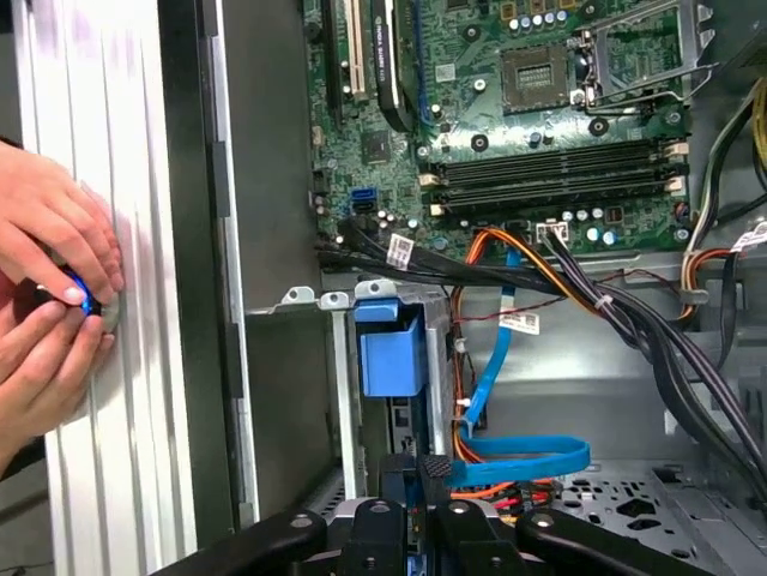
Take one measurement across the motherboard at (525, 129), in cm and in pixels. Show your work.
Real size ≈ 24.7 cm
Opposite edges: (312, 129), (687, 129)
Size in pixels = 687 − 312 = 375 px
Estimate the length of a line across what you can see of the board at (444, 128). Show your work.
Real size ≈ 24.6 cm
Opposite edges: (311, 132), (685, 122)
Size in pixels = √((685 − 311)² + (132 − 122)²) = 374 px
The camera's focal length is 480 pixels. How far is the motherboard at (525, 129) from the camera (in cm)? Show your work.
Depth = focal length × real size ÷ size in pixels = 480 × 24.7 ÷ 375 = 31.6 cm
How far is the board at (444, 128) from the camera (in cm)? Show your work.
Depth = focal length × real size ÷ size in pixels = 480 × 24.6 ÷ 374 = 31.6 cm
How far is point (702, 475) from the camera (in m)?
0.301
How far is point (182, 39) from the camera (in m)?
0.196
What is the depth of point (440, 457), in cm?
15.9
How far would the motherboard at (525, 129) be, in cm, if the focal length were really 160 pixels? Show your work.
Depth = focal length × real size ÷ size in pixels = 160 × 24.7 ÷ 375 = 10.5 cm
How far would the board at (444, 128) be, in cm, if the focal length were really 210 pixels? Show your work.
Depth = focal length × real size ÷ size in pixels = 210 × 24.6 ÷ 374 = 13.8 cm
